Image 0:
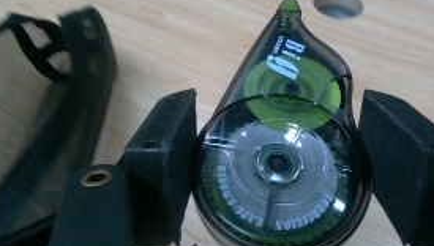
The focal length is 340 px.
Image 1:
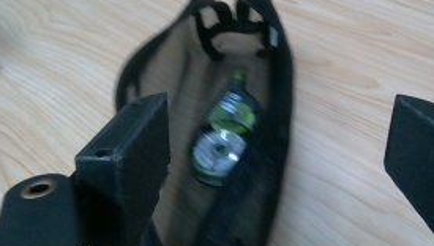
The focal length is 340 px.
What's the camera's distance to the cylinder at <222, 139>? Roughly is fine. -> 235 millimetres.
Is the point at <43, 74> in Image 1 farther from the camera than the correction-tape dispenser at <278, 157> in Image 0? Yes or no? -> Yes.
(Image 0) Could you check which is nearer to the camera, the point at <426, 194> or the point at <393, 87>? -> The point at <426, 194>.
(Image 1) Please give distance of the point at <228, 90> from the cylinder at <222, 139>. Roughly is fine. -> 48 millimetres.
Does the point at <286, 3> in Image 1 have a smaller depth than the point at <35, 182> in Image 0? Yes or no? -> No.
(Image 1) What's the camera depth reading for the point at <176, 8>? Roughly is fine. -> 367 millimetres.
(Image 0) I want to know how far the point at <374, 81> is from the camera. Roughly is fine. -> 264 millimetres.
